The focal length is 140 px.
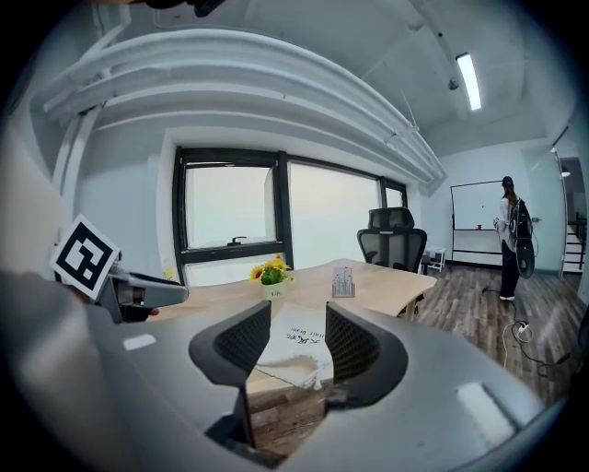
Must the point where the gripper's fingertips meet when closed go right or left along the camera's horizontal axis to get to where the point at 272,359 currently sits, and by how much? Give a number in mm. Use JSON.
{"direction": "left", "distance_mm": 51}

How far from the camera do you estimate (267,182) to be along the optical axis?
1.228 metres

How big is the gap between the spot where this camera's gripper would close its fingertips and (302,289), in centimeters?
63.6

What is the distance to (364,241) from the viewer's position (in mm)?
1031

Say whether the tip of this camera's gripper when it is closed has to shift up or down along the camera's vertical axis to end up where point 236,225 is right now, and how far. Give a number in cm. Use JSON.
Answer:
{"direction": "up", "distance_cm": 12.3}

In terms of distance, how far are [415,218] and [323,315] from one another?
9.265ft

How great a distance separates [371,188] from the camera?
6.128 ft

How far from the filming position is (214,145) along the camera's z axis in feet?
3.086

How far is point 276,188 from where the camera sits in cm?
121.8

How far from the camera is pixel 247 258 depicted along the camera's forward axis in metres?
1.154

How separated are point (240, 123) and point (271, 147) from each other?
13.96 inches

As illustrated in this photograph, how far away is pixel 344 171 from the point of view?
160.5 centimetres

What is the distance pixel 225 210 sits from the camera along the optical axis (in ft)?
3.585

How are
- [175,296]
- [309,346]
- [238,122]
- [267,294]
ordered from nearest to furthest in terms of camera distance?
[175,296] → [309,346] → [267,294] → [238,122]

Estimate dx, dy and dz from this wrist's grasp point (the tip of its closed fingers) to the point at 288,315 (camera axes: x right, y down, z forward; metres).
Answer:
(-0.022, 0.244, 0.352)

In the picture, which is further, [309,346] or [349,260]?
[349,260]

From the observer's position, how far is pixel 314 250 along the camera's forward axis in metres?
1.435

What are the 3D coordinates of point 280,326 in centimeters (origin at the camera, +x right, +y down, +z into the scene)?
(-5.3, 30.3, 40.1)

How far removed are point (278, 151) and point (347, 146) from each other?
695mm

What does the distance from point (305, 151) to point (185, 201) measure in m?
1.147

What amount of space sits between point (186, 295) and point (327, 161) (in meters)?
1.648

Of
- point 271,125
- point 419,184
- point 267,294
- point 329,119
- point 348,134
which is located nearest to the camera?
point 267,294

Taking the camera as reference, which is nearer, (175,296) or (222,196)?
(175,296)

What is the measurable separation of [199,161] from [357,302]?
1.425 meters

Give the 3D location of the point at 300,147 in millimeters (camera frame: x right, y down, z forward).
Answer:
(36, -772, 1124)

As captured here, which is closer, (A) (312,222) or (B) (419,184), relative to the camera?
(A) (312,222)

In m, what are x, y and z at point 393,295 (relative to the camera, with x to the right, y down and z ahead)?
(0.428, 0.274, 0.511)
